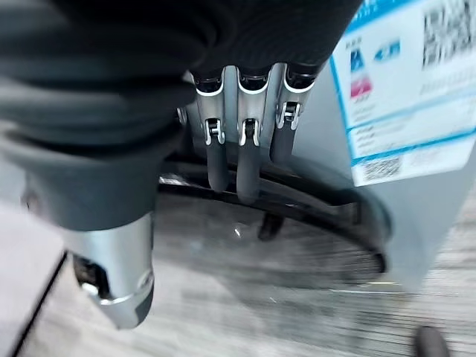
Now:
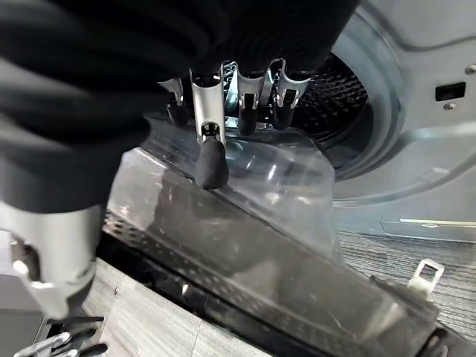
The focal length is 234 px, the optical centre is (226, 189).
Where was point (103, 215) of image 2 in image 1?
on the gripper
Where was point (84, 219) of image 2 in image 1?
on the gripper
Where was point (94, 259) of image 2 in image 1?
on the gripper
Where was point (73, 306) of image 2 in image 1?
on the gripper
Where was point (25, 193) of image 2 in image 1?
on the gripper
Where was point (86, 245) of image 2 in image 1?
on the gripper
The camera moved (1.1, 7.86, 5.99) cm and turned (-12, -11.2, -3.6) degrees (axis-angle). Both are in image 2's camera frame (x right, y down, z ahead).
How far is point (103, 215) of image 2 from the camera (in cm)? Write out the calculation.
Same point in image 1: it moves with the camera, so can't triangulate
Depth by eye ≈ 6.1 cm
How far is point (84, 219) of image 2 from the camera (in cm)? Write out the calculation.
Same point in image 1: it moves with the camera, so can't triangulate
Depth by eye ≈ 5.7 cm
